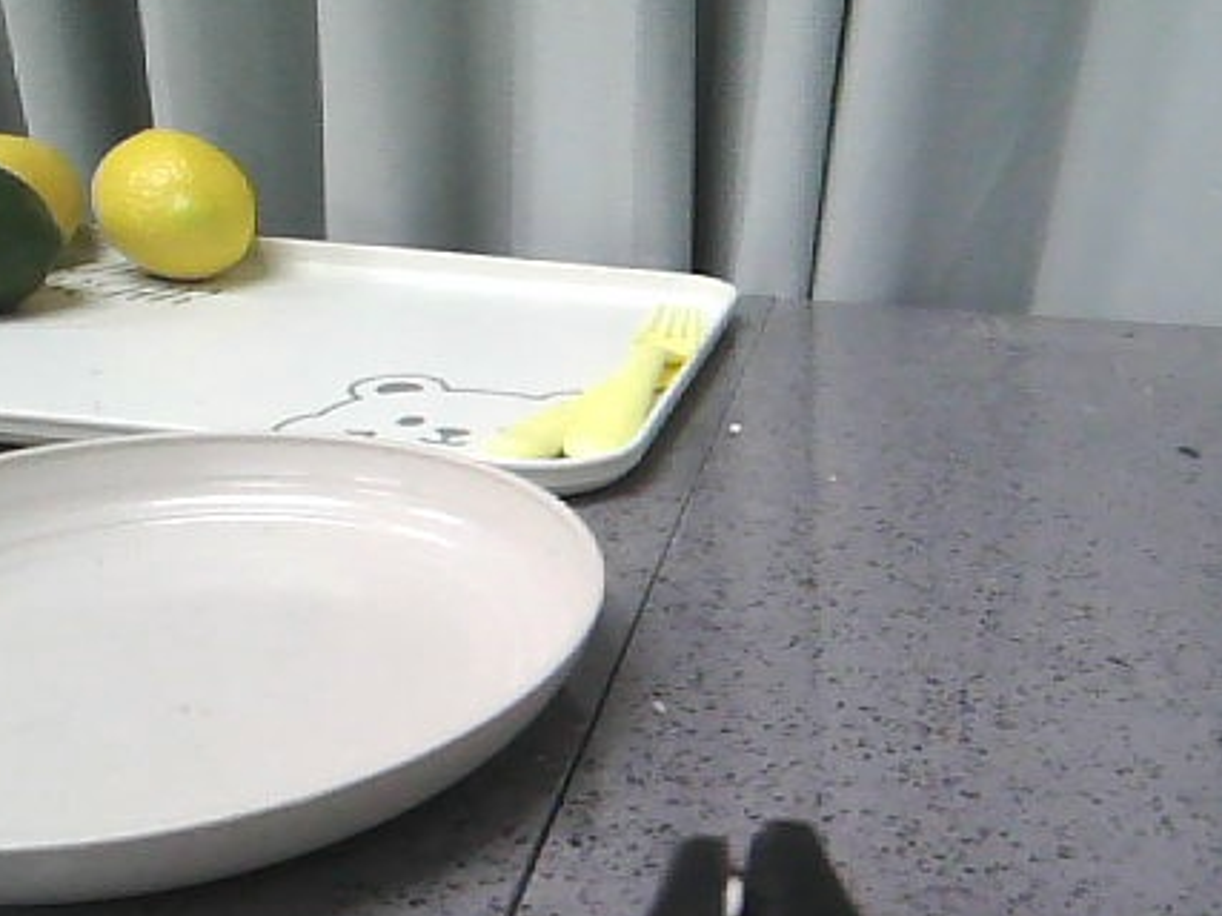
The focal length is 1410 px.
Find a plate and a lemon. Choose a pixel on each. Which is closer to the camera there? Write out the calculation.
Plate: at (135, 662), depth ~ 33.0 cm
Lemon: at (176, 204), depth ~ 61.2 cm
Compare the depths: 33.0 < 61.2
Answer: plate
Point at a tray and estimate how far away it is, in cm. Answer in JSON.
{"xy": [422, 347], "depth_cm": 57.7}
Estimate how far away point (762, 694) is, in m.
0.332
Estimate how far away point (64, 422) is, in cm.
44.6
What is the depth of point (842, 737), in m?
0.316
